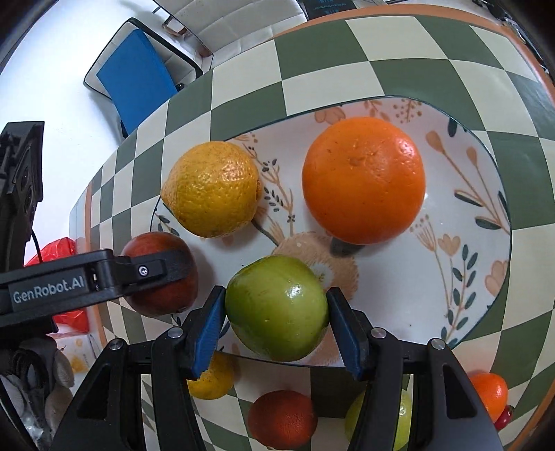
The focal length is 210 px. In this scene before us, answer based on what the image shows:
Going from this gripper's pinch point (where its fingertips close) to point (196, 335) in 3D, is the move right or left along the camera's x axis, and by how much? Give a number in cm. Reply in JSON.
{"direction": "left", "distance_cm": 3.3}

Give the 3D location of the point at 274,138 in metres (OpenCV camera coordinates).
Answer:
(0.000, -0.065, 0.133)

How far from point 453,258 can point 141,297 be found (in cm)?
19.7

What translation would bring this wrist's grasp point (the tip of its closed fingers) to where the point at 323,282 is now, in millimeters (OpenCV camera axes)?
(30, -6, 4)

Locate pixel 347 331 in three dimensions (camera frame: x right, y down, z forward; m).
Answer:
(0.030, 0.040, 0.080)

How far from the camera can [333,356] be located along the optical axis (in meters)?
0.113

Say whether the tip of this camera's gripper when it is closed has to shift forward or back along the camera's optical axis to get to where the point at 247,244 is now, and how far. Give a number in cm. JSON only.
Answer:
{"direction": "forward", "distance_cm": 2.9}

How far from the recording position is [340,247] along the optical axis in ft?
0.425

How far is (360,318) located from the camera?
88 mm

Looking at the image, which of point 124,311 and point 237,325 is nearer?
point 237,325

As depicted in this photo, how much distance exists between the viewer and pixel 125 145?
10.87 inches

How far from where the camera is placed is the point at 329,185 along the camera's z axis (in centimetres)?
8.6

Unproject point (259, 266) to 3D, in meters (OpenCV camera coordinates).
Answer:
(-0.008, 0.015, 0.104)

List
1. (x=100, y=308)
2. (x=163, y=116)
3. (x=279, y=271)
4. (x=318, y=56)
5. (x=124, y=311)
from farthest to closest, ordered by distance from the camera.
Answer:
(x=100, y=308) → (x=124, y=311) → (x=163, y=116) → (x=318, y=56) → (x=279, y=271)

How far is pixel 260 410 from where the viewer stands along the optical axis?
120 mm

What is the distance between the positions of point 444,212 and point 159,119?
328 millimetres

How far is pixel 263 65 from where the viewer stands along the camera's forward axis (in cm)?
16.2

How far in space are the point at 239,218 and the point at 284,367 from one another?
0.418 feet

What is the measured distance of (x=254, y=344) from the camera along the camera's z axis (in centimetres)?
9.8

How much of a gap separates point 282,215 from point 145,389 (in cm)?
42.2

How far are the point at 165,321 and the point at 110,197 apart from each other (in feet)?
0.813

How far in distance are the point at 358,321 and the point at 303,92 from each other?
168 millimetres

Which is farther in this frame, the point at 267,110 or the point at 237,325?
the point at 267,110

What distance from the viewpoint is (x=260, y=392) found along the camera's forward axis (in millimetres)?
163

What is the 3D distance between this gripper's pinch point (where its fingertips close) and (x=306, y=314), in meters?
0.039

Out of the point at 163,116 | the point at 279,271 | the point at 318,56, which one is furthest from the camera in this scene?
the point at 163,116
